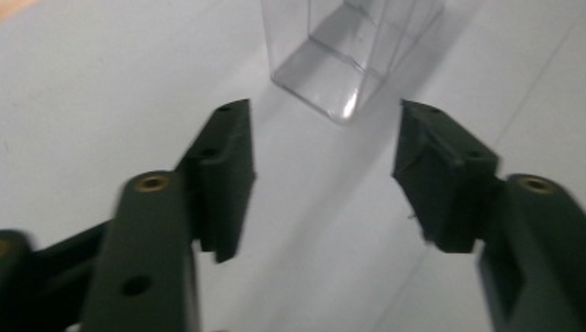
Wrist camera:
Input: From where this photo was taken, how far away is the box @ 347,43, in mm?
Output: 219 millimeters
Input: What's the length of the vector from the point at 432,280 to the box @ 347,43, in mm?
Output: 150 millimeters
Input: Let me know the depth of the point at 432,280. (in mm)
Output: 160 millimeters
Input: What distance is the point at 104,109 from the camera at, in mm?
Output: 204 millimeters
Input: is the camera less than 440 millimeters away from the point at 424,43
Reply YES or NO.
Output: YES
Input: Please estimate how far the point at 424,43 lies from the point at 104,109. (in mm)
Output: 203 millimeters
